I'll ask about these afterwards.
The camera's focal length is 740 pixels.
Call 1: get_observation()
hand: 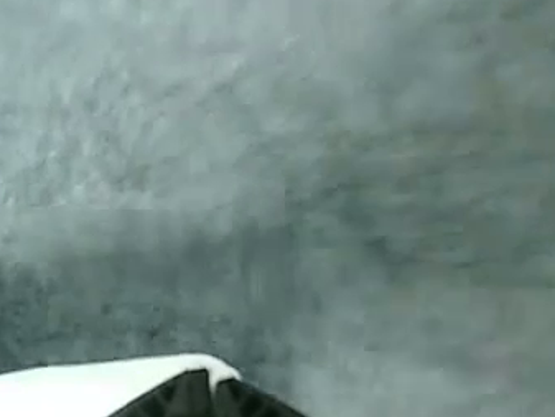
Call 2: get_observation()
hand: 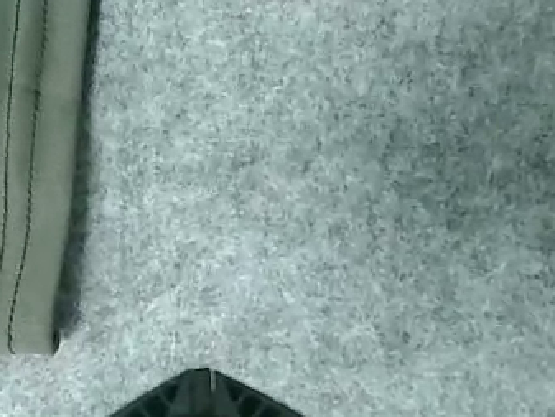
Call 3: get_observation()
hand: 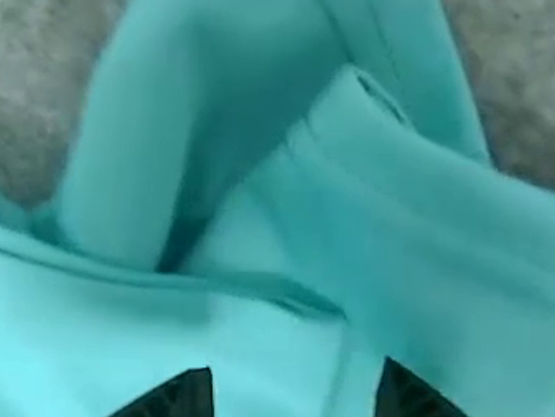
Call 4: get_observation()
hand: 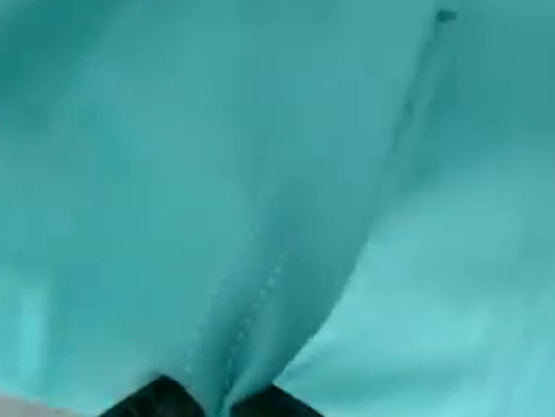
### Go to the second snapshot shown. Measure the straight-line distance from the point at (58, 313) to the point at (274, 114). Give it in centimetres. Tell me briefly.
About 8.6 cm.

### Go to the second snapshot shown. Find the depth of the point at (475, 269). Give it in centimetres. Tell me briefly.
About 20.3 cm from the camera.

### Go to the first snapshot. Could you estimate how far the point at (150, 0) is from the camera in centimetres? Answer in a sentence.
That's 17.2 cm.

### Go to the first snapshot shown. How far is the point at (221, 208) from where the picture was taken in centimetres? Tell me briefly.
16.9 cm from the camera.

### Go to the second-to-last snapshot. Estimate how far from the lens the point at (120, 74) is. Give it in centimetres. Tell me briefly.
About 11.9 cm.

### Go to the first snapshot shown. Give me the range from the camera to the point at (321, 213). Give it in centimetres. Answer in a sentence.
I'd estimate 16.5 cm.

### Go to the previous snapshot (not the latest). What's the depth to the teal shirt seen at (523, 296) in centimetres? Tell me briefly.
12.4 cm, roughly.

